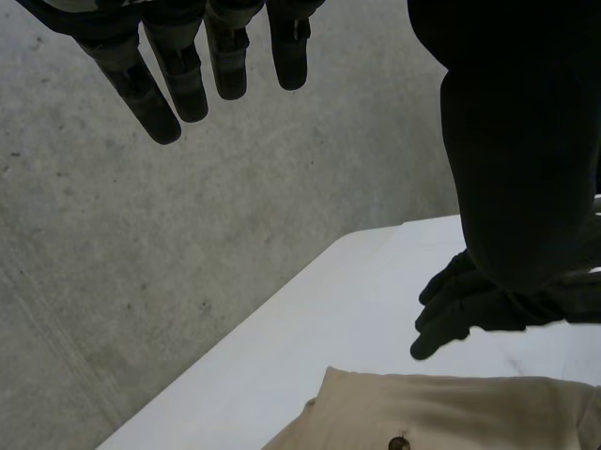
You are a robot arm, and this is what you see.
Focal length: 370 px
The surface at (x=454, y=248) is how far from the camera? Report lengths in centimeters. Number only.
68.3
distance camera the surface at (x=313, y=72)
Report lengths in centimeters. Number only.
98.6
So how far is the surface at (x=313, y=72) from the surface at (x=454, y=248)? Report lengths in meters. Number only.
0.604
